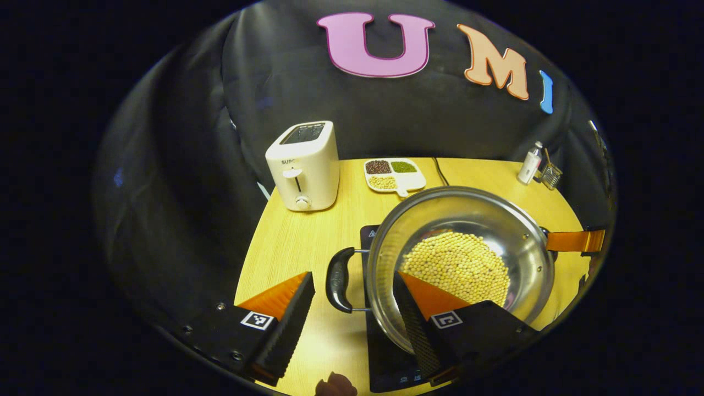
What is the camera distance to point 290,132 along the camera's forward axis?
0.37 meters

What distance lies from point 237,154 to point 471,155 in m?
0.80

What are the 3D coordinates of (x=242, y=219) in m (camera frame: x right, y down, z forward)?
(-0.358, 0.069, 0.494)

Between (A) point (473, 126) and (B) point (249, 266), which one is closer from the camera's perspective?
(B) point (249, 266)

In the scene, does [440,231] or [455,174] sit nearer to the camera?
[440,231]

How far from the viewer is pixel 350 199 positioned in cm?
40.1

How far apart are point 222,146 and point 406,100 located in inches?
21.39

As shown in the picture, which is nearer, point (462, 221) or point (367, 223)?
point (462, 221)

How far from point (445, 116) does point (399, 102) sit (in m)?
0.15

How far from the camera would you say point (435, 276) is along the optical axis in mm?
196

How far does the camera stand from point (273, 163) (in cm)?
28.0

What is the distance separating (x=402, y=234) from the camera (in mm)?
213

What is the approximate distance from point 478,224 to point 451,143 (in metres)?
0.39

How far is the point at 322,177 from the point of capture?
0.32 metres

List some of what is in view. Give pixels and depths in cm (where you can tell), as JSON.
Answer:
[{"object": "steel pot", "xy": [484, 217], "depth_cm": 22.4}, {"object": "black induction cooktop", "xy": [388, 360]}, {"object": "white toaster", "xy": [303, 164], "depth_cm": 28.4}]

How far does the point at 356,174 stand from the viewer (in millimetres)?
478

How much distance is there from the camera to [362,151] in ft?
1.74

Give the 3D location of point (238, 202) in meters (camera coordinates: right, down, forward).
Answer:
(-0.360, 0.004, 0.478)
